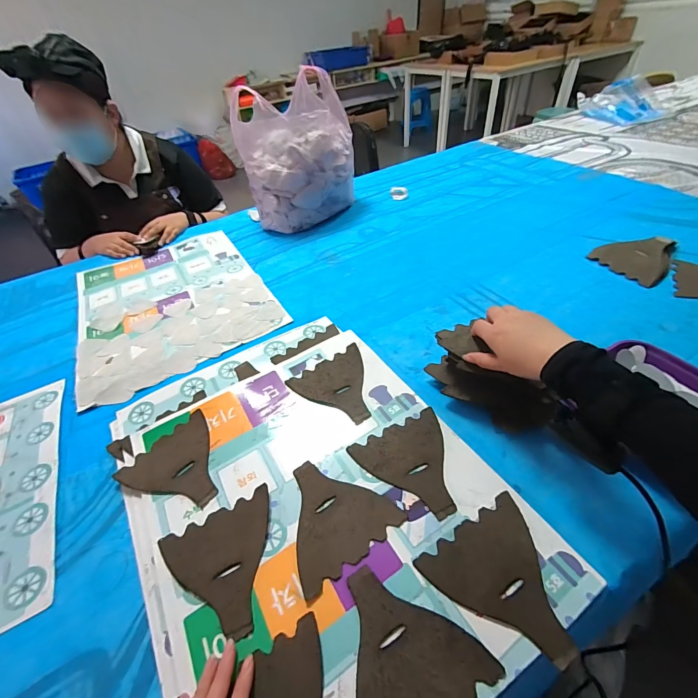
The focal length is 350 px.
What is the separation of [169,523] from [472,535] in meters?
0.353

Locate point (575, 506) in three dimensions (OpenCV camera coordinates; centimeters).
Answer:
(26.0, 18.0, 39.7)

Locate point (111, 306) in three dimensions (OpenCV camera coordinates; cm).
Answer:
(-52.9, -9.4, 77.4)

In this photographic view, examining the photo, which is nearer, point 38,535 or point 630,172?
point 38,535

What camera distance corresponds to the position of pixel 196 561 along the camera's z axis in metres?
0.386

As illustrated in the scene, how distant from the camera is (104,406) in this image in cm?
56.7

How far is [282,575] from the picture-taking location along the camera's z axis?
0.369 meters

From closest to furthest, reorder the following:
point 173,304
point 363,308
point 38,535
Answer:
1. point 38,535
2. point 363,308
3. point 173,304

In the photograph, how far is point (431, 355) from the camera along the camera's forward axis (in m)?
0.582

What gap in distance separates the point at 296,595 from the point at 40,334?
0.736 metres

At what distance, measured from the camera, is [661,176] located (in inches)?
37.74

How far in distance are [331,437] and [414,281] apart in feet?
1.305

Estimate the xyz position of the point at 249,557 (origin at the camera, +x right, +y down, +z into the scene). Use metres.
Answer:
(-0.110, 0.230, 0.384)

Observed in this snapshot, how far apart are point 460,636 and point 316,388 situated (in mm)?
341

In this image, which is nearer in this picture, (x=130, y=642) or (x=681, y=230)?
(x=130, y=642)

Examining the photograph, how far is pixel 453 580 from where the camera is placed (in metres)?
0.351

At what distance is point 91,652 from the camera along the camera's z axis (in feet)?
1.114

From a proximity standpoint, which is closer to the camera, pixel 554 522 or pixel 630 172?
pixel 554 522

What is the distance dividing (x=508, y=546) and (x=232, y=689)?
11.45 inches

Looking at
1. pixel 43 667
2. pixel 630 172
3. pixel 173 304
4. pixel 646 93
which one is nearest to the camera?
pixel 43 667

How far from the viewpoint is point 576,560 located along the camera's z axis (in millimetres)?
354

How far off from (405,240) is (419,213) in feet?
0.547

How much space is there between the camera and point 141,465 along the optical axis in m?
0.476
